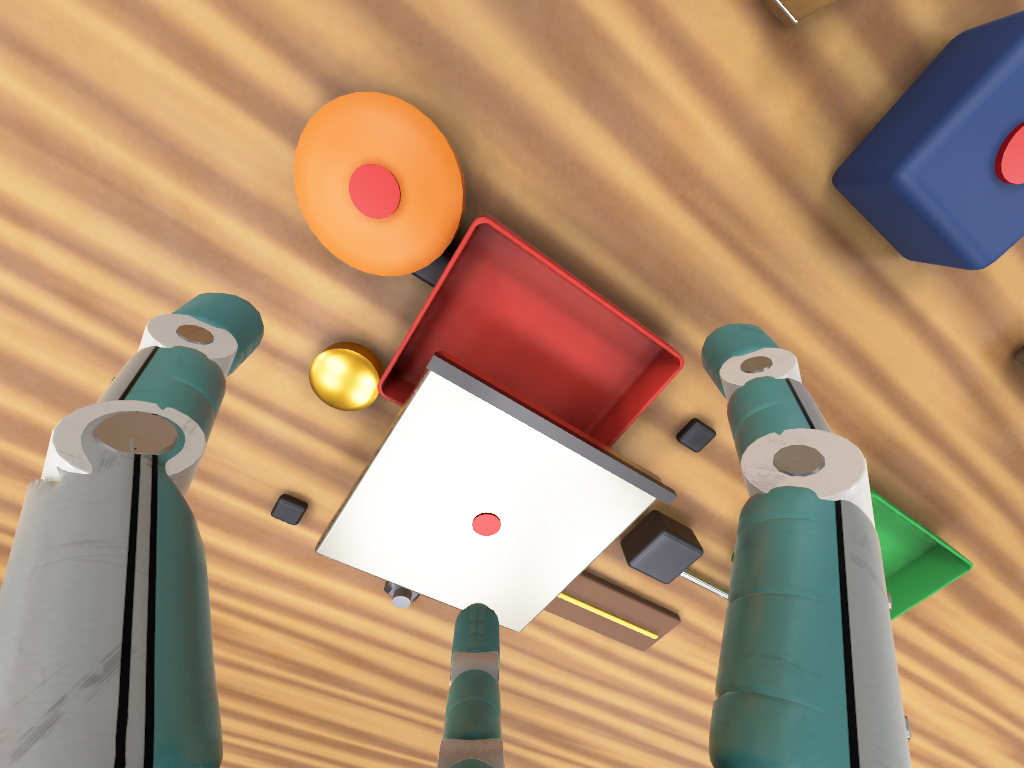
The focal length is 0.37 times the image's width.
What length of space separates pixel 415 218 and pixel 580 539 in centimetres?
23.7

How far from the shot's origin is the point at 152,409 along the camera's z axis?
0.07m

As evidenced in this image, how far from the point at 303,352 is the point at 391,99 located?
0.556 feet

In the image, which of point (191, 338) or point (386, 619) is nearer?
point (191, 338)

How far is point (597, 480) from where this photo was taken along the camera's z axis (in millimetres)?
266

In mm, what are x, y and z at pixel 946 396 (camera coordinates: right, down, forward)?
(346, 10, 320)

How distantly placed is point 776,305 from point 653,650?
391mm

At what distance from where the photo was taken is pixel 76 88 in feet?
0.70

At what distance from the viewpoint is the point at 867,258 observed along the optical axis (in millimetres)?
270

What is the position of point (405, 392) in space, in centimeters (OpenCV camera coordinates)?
(-7.4, 0.6, 27.7)

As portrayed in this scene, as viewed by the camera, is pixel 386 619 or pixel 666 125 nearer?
pixel 666 125

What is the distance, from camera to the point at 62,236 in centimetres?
24.5

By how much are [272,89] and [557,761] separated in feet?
2.54

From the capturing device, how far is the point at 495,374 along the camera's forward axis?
0.29 m

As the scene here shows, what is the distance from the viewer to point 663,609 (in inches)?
16.19

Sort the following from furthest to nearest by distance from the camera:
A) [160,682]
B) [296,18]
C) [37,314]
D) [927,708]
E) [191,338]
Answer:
[927,708] > [37,314] > [296,18] > [191,338] > [160,682]

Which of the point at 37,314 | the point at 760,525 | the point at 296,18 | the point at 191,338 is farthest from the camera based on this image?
the point at 37,314

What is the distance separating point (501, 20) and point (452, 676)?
29.9 cm

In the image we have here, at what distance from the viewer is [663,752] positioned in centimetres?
54.8

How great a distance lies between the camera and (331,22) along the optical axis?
207mm

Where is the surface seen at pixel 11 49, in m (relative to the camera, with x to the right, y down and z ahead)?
(-0.258, -0.172, 0.207)

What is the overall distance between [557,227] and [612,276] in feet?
0.16

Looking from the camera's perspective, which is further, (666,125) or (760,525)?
(666,125)
